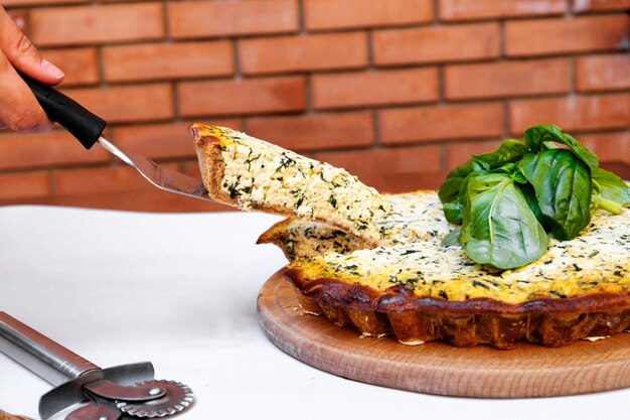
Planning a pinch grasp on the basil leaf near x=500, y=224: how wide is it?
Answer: Something like 4.2 centimeters.
